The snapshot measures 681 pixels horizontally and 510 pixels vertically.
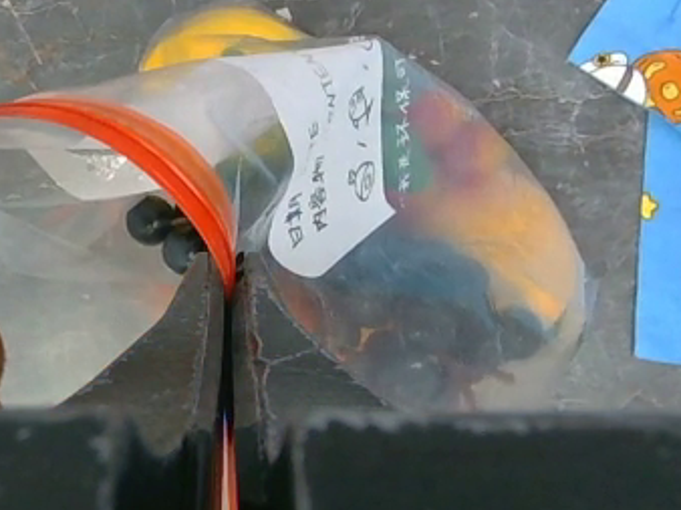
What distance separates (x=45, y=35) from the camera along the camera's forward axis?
0.366 metres

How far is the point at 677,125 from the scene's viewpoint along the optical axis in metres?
0.368

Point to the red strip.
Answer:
[61, 113]

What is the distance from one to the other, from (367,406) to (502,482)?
0.048 metres

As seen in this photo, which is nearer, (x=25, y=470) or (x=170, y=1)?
(x=25, y=470)

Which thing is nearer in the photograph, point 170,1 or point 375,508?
point 375,508

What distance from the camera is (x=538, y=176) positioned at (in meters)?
0.374

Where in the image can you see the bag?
(444, 214)

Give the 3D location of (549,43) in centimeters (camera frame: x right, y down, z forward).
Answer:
(9.6, -9.8, 37.0)

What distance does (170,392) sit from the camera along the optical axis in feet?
0.275

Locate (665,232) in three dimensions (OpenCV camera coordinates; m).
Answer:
(0.146, -0.011, 0.377)

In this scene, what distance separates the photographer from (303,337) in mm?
103

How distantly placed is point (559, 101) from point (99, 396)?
328 mm

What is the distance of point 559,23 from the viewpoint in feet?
1.213

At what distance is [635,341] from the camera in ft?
1.247

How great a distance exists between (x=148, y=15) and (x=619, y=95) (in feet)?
0.736

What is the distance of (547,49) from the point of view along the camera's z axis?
0.371m
